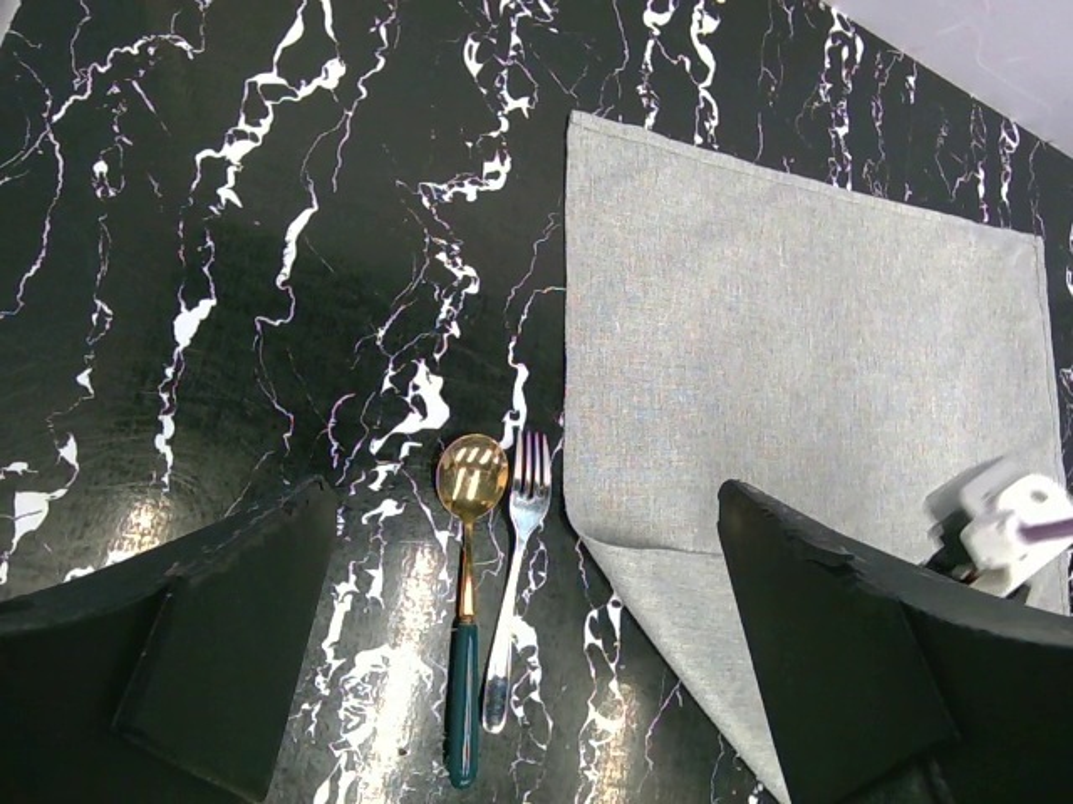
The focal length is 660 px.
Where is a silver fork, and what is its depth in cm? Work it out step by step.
Location: (530, 486)
Opposite edges: (499, 730), (538, 433)
Span in pixels = √((538 − 499)² + (730 − 433)²) = 300 px
True span ≈ 16.6 cm
Distance = focal length × true span ÷ span in pixels = 660 × 16.6 ÷ 300 = 36.5 cm
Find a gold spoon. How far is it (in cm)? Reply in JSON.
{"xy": [471, 473], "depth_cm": 34.9}
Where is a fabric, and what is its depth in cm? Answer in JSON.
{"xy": [822, 344], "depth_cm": 48.7}
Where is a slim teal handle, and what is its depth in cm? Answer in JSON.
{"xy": [463, 694], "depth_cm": 34.7}
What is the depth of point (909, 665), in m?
0.07
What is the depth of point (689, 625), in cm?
41.4
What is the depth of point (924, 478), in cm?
51.2
